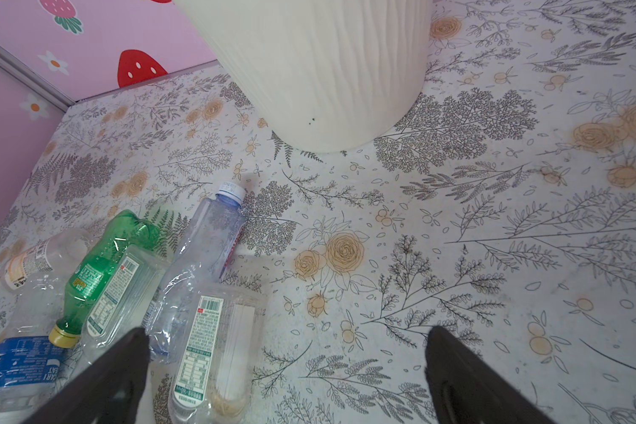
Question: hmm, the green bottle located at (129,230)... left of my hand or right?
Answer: left

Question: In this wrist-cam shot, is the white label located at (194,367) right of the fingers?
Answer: No

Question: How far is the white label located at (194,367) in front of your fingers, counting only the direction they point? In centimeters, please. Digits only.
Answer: 8.5

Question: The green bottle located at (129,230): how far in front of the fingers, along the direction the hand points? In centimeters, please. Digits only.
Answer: 23.5

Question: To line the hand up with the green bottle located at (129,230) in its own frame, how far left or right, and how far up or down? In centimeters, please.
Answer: left: 19.5; down: 12.4

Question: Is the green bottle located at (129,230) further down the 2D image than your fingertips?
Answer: No

